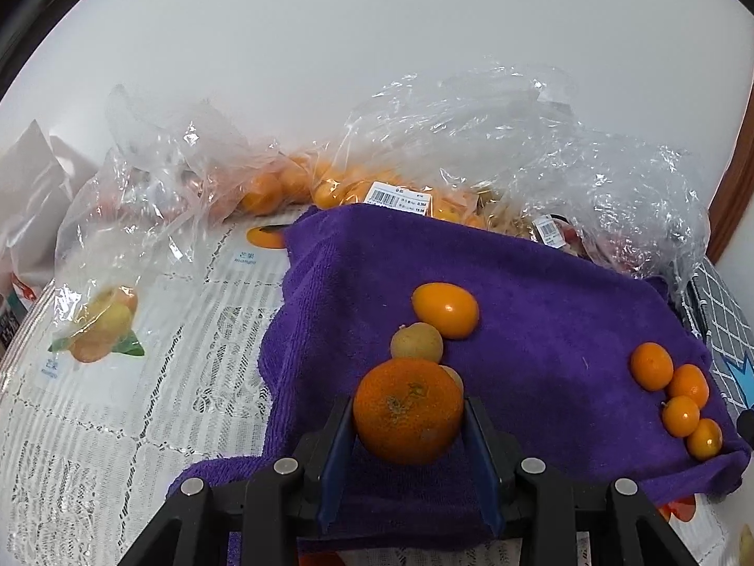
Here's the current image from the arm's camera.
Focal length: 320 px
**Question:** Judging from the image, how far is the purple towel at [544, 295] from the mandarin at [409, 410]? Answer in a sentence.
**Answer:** They're about 20.0 cm apart.

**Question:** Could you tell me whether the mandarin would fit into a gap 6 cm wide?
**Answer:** Yes

